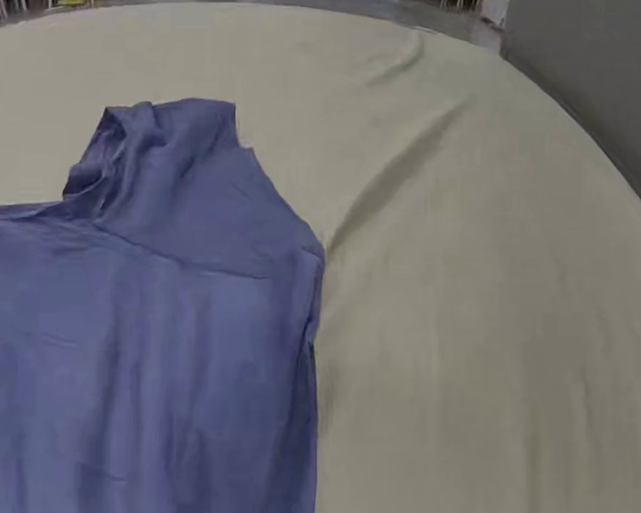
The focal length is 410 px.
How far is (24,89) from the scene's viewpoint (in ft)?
1.615

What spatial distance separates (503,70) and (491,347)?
893 mm

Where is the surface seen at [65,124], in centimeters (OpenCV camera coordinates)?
(-28.1, -17.1, 40.6)

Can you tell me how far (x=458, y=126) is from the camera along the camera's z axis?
0.536 meters

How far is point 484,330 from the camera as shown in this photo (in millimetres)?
282

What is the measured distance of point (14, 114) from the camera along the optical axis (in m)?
0.430

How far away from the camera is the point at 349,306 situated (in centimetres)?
27.1

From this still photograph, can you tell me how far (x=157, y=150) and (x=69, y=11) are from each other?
184.41 inches

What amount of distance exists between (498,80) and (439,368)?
784 mm

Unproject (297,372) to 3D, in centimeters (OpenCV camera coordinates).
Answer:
(-1.2, 6.5, 22.4)

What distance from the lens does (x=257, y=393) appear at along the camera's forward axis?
0.686ft

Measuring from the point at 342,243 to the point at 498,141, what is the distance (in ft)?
1.165

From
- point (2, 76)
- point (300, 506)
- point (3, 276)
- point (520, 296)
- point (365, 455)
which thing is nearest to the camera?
point (300, 506)

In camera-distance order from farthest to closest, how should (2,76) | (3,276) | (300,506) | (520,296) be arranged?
(2,76), (520,296), (3,276), (300,506)

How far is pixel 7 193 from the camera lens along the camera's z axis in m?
0.305

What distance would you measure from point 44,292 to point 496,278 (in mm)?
342

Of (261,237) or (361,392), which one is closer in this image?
(361,392)

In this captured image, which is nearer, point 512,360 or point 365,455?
point 365,455

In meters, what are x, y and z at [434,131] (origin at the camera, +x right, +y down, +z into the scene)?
(0.148, -0.159, 0.504)

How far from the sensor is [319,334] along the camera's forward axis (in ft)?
0.817

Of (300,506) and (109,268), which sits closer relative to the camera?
(300,506)

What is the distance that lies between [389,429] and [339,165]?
0.843 feet

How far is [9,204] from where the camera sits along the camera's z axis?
29.1 centimetres
